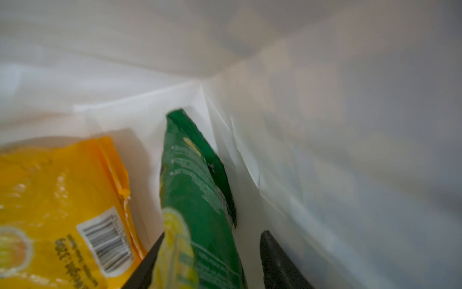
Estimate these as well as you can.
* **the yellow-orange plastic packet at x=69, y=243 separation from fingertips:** 9 centimetres
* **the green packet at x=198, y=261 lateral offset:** 1 centimetre left
